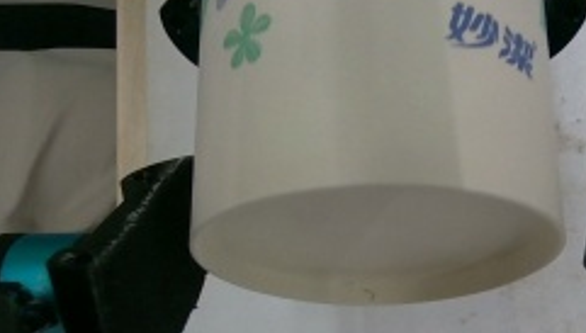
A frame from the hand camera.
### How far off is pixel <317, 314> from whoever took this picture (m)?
It's 0.203 m away.

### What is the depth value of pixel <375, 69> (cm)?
Looks like 6.4 cm.

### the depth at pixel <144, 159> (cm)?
22.8 cm.

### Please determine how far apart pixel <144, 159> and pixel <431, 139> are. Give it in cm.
About 18.3 cm, straight-line.

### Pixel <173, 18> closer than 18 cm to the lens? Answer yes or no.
Yes.

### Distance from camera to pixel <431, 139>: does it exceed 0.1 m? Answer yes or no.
No.

